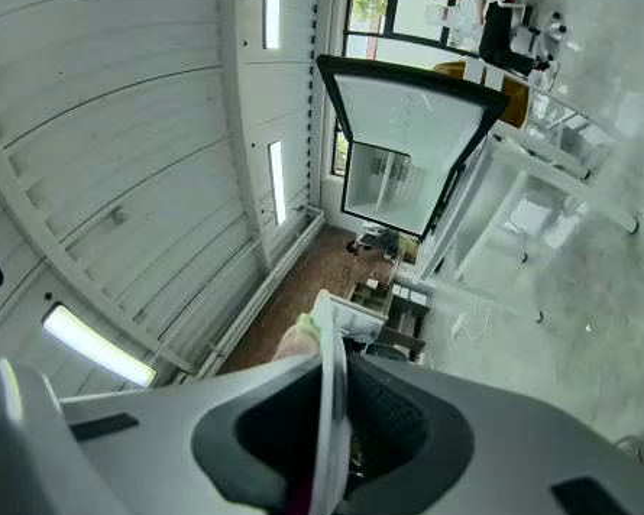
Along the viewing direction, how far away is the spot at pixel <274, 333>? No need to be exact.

I'd say 3.5 m.

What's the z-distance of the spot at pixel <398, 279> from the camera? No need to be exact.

3.5 m from the camera.

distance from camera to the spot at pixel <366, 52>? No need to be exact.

Maybe 2.7 m.

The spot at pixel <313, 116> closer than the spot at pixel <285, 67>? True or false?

False.

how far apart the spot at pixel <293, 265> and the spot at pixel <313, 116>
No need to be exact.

Roughly 2.8 m.

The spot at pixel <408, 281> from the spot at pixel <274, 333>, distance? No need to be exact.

Close to 2.4 m.

